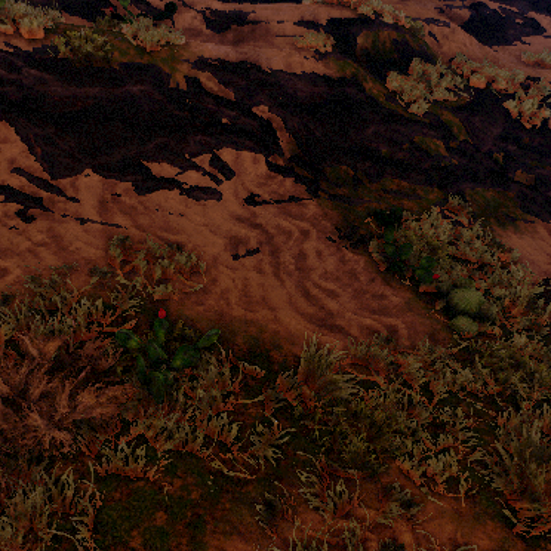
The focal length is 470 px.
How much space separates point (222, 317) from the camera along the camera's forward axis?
3675 mm

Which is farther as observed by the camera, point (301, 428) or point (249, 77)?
point (249, 77)

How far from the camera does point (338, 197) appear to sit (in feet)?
18.6

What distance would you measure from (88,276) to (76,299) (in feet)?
0.95

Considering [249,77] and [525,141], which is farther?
[525,141]

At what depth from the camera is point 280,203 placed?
5.15m

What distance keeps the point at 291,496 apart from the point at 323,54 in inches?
261

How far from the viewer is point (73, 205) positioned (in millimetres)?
4169

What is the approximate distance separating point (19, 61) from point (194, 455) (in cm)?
443

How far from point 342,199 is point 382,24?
175 inches

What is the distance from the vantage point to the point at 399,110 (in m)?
7.15

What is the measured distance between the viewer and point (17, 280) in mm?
3444

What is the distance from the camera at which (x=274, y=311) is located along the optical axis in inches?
151

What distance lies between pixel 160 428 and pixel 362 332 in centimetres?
190

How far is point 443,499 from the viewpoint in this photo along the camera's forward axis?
2.57 m

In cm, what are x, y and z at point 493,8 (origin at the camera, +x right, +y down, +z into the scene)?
(503, -614, 1187)

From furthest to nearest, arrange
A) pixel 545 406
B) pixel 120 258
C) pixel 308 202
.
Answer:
1. pixel 308 202
2. pixel 120 258
3. pixel 545 406

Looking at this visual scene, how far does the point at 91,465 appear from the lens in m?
2.20

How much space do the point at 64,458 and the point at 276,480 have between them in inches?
44.7

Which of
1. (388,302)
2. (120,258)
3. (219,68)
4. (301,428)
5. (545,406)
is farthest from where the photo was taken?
(219,68)

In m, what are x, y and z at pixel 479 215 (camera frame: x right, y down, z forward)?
(2.65, -0.75, 6.47)

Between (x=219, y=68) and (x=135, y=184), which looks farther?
(x=219, y=68)

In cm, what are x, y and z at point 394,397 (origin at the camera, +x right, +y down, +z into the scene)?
(78, 82, 314)
